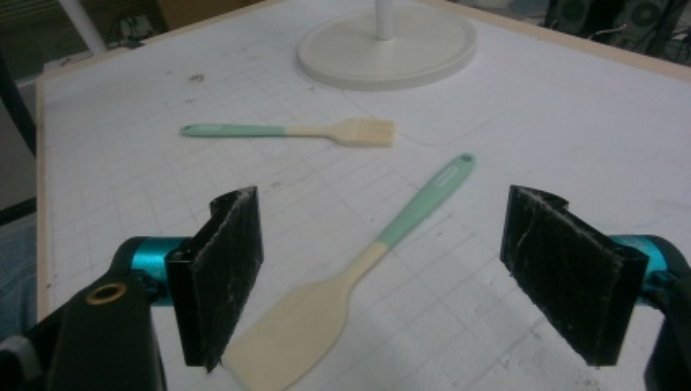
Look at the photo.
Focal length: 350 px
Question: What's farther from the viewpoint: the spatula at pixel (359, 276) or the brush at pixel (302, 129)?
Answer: The brush is more distant.

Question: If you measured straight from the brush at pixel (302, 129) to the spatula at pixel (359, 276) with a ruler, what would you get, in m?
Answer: It's about 0.157 m.

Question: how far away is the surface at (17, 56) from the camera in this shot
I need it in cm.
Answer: I'd estimate 232.5 cm.

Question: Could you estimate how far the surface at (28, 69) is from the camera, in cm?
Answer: 220.3 cm from the camera.

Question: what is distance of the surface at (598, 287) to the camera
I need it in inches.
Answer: 2.7 in or so.

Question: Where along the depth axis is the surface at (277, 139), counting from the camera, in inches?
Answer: 12.4 in or so.

